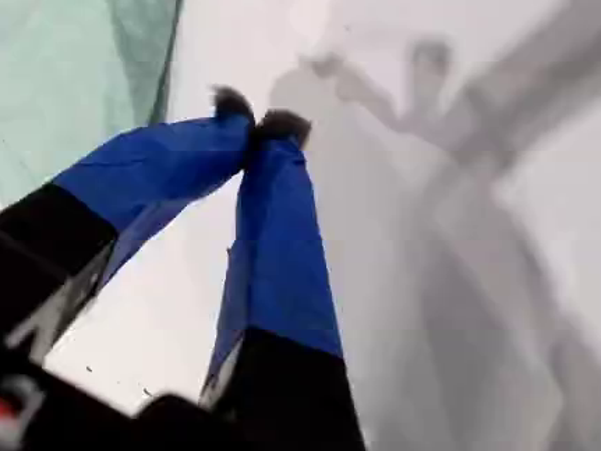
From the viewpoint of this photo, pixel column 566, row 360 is 16.4cm away.
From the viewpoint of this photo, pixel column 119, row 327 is 27.6cm away.
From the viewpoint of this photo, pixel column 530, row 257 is 16.2cm away.
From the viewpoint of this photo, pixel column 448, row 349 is 18.2cm away.
